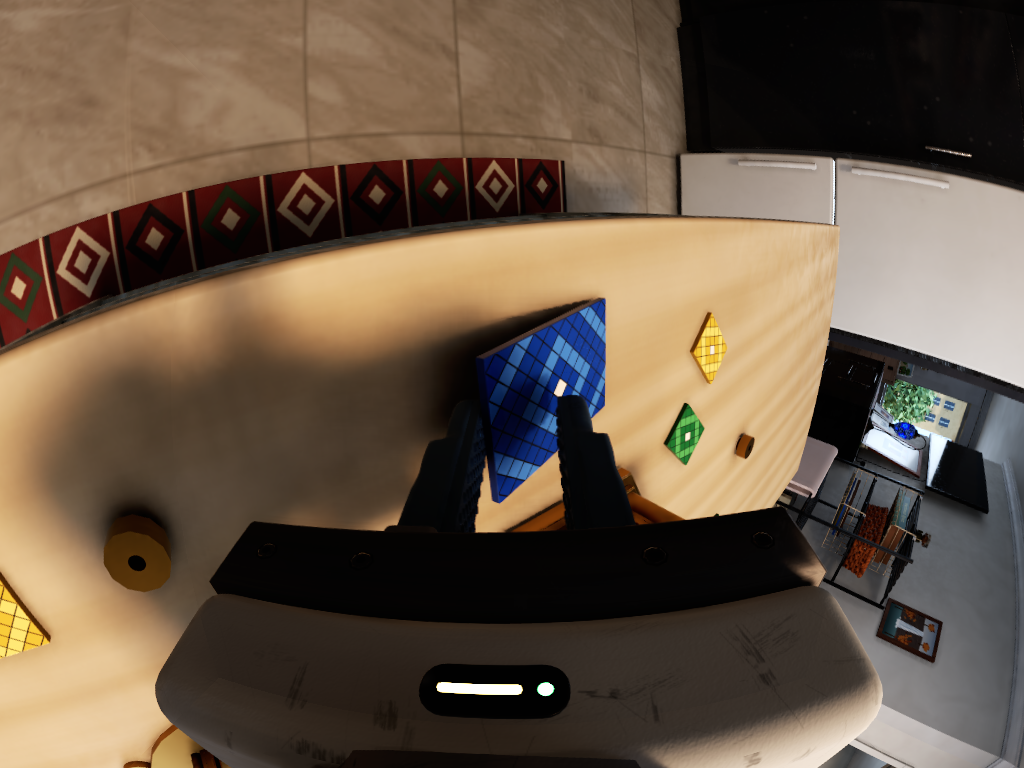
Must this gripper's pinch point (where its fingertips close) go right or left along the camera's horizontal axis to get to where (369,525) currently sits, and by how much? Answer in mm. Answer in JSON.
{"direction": "left", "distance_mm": 62}

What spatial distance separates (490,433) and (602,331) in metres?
0.092

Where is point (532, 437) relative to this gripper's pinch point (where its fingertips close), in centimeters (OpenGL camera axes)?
(0.5, -0.8, -1.2)

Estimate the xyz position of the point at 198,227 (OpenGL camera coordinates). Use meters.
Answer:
(-0.633, 0.316, -0.677)

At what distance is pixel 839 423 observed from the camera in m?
2.659

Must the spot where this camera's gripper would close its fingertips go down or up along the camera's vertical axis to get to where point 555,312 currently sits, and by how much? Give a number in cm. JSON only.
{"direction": "up", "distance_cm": 4.7}

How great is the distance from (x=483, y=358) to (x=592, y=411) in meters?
0.097

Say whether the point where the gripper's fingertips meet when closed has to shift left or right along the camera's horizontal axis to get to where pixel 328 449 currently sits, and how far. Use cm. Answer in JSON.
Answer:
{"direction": "left", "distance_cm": 6.9}

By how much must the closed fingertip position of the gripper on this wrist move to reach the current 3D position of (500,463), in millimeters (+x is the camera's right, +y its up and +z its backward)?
(-8, -16, 4)

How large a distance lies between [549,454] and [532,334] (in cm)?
5.8

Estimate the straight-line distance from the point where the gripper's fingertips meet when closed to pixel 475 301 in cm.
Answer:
5.0

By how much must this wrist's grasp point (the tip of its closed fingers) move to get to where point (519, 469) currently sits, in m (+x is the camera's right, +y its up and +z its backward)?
(-0.001, -0.020, -0.008)

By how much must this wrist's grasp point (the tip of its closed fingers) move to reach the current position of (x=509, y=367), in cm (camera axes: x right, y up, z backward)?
(-0.4, 2.0, 1.1)

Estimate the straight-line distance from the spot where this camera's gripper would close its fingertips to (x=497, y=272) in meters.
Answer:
0.060

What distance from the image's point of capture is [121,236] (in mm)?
573

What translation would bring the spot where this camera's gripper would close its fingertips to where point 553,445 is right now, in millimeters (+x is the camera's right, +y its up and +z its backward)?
(15, -14, -28)

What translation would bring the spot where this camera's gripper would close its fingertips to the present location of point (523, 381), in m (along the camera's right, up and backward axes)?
(0.001, 0.015, 0.002)

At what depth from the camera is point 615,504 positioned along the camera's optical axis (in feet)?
0.322

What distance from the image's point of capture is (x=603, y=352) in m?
0.218

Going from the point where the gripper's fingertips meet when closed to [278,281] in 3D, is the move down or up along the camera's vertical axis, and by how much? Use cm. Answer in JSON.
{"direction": "up", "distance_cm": 4.6}
